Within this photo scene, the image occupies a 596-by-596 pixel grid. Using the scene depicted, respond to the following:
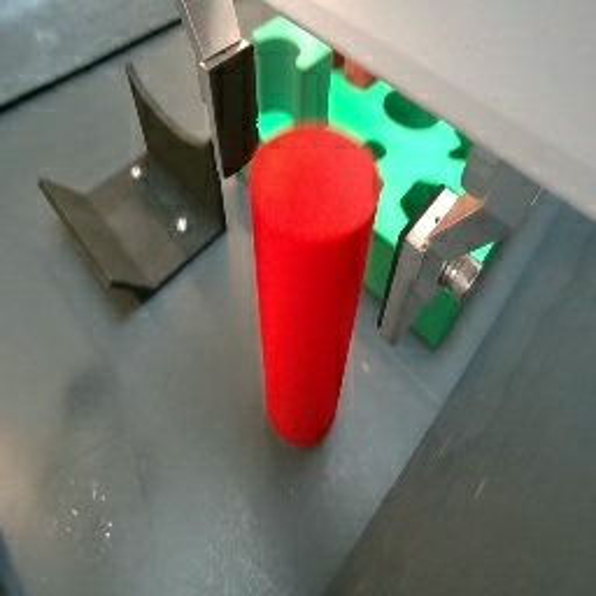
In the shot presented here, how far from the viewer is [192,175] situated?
1.033 ft

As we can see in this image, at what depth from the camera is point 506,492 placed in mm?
175

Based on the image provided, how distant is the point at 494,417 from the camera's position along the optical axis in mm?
211

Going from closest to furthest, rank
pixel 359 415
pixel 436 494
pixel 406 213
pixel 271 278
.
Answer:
1. pixel 271 278
2. pixel 436 494
3. pixel 359 415
4. pixel 406 213

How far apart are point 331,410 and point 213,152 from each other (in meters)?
0.17

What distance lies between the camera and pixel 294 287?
0.14 metres

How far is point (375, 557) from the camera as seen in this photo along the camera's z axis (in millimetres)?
193

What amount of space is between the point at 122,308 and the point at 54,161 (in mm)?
176

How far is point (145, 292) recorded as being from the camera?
11.69 inches

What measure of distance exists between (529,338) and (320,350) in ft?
0.54

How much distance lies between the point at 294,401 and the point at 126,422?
4.94 inches

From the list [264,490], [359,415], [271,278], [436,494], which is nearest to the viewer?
[271,278]

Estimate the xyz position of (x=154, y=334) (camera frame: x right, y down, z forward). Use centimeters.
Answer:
(-10.6, 2.1, 28.0)

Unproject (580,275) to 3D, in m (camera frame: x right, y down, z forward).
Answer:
(0.204, -0.012, 0.253)

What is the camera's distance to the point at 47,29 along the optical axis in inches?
16.92

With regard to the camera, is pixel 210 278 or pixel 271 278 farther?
pixel 210 278

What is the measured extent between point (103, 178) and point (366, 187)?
0.32 metres

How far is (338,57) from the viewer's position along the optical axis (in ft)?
1.20

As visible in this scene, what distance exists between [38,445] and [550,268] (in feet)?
1.26

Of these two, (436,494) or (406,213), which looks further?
(406,213)

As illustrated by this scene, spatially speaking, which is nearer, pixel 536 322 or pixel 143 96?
pixel 536 322

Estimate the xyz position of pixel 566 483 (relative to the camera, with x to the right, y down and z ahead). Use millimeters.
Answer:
(124, 62, 161)

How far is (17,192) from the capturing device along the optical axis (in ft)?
1.15
